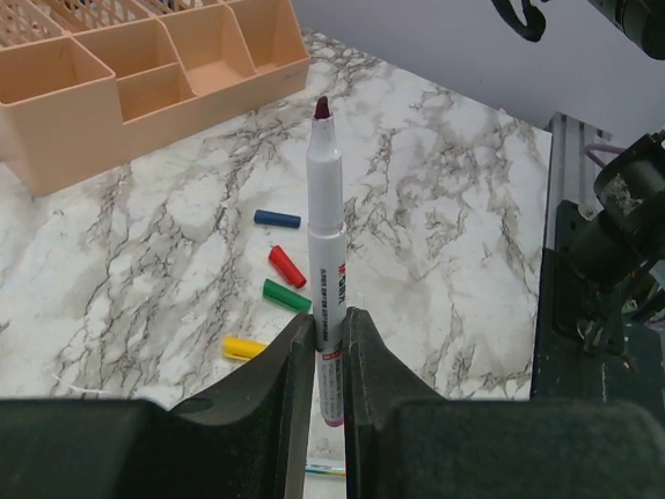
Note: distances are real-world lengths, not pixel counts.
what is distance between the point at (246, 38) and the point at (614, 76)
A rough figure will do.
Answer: From the point at (246, 38) to the point at (614, 76) it is 49 centimetres.
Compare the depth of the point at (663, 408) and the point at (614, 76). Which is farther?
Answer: Out of the point at (663, 408) and the point at (614, 76), the one further from the camera is the point at (614, 76).
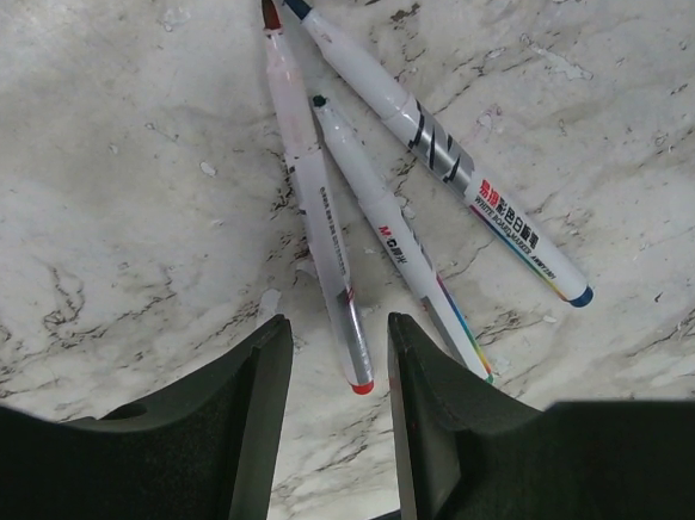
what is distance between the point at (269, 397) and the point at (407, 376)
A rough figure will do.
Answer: From the point at (269, 397) to the point at (407, 376) it is 3 centimetres.
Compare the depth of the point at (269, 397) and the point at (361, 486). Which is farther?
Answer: Out of the point at (269, 397) and the point at (361, 486), the one further from the camera is the point at (361, 486).
